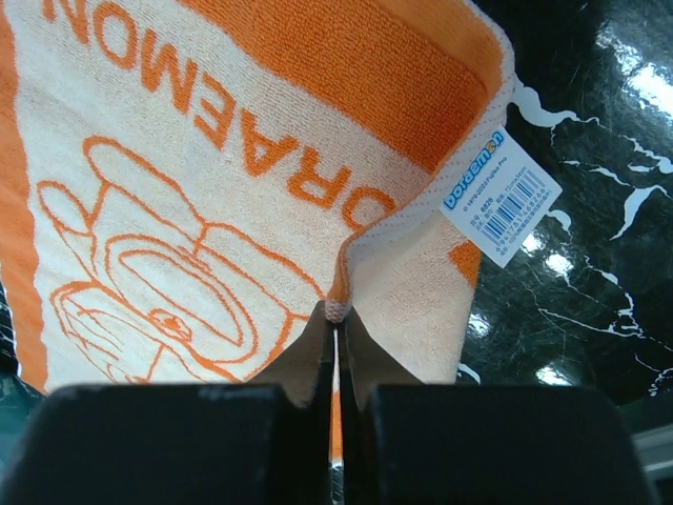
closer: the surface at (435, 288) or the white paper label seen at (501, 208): white paper label seen at (501, 208)
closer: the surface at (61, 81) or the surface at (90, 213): surface at (61, 81)
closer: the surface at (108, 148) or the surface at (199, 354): surface at (108, 148)
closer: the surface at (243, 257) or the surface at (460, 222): surface at (460, 222)
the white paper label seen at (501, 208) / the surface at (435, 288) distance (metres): 0.05
